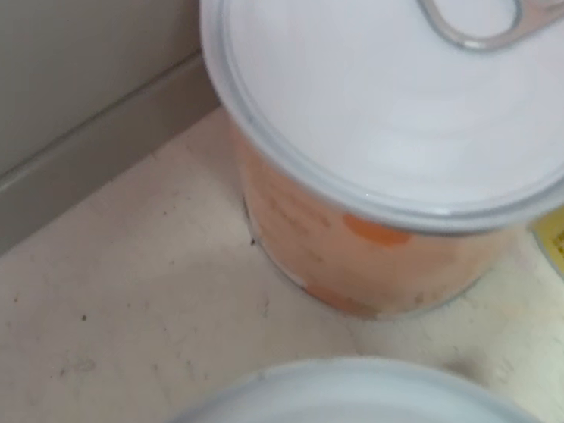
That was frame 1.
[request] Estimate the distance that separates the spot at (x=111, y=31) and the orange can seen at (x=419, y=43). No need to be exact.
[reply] 0.06 meters
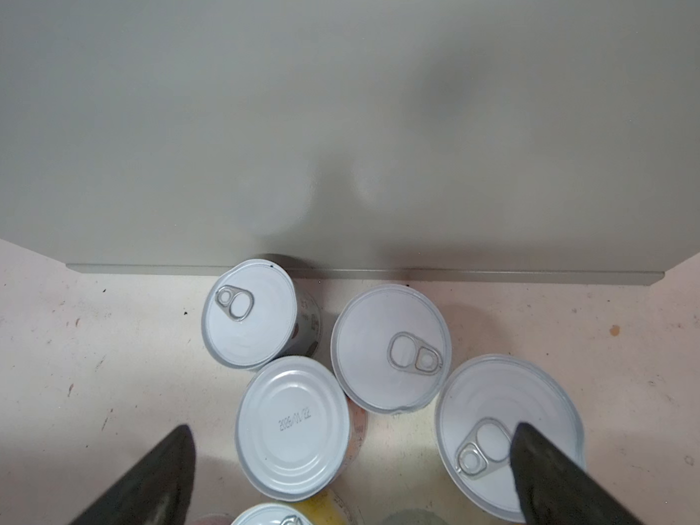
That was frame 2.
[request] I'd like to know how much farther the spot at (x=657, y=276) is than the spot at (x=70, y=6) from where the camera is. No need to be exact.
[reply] 0.14 meters
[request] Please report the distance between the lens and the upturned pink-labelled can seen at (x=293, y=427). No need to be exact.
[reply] 0.21 meters
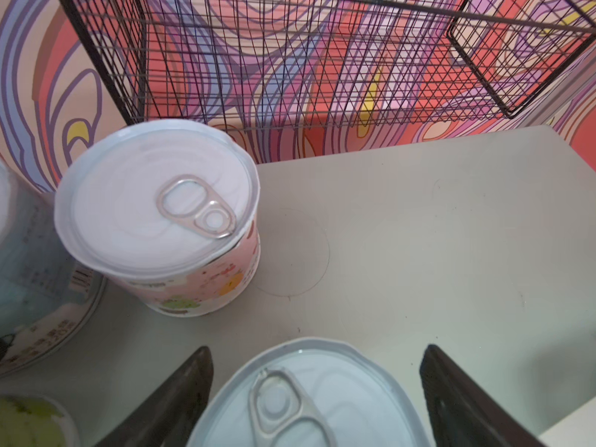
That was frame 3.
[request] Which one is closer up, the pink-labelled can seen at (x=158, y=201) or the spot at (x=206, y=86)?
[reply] the pink-labelled can seen at (x=158, y=201)
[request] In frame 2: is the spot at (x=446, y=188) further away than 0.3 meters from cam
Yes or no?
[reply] no
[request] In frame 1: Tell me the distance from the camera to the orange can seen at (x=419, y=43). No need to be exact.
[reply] 0.08 meters
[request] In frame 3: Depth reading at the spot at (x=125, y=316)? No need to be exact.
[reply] 0.14 meters
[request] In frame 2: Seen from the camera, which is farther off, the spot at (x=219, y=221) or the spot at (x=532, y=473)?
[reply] the spot at (x=219, y=221)
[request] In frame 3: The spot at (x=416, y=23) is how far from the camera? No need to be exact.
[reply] 0.34 meters
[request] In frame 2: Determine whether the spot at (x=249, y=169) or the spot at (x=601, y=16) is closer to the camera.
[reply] the spot at (x=601, y=16)
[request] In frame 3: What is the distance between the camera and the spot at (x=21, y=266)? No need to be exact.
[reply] 0.10 meters
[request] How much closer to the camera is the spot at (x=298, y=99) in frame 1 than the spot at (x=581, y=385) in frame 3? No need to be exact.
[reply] 0.07 meters
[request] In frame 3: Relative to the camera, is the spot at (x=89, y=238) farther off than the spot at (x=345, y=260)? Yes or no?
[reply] no
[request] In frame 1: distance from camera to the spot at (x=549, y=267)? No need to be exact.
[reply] 0.13 meters
